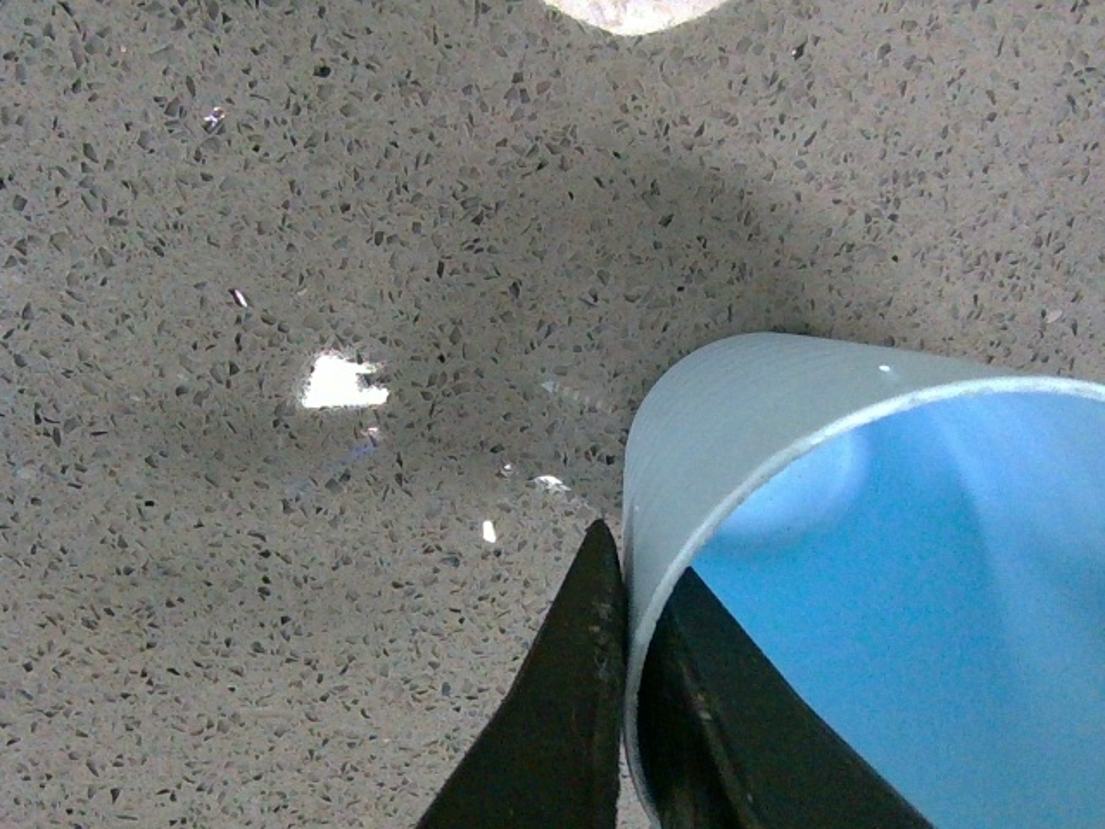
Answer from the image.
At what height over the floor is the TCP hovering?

5.3 cm.

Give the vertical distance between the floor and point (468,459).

0.0 cm.

